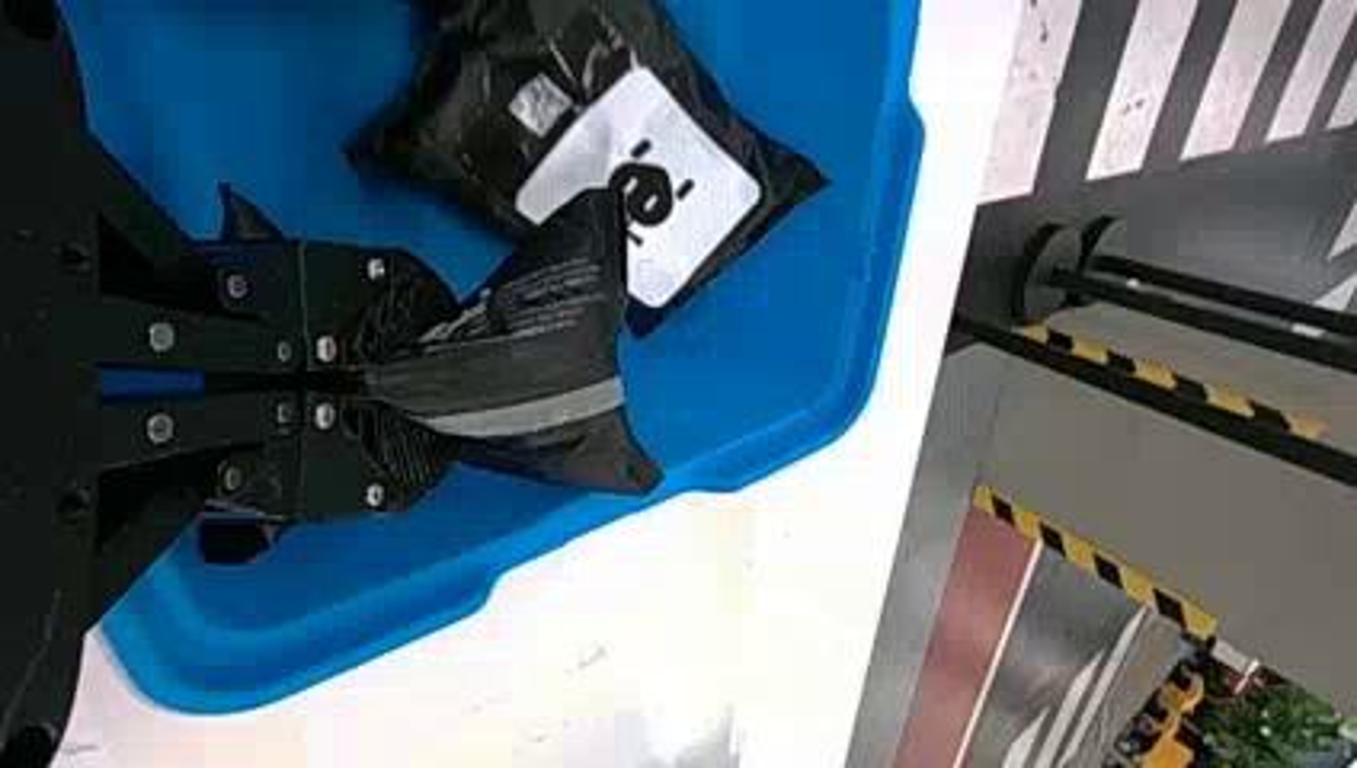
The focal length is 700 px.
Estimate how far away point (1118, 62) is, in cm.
199.4
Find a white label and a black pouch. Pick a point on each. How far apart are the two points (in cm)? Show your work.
White label: pixel (635, 145), depth ≈ 20.5 cm
Black pouch: pixel (561, 104), depth ≈ 18.9 cm
Gap across the image ≈ 2.0 cm
Depth gap = 20.5 - 18.9 = 1.6 cm
Total distance = √(gap across the image² + depth gap²) = √(2.0² + 1.6²) = 2.6 cm
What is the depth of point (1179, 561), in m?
2.06
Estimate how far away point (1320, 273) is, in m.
5.03
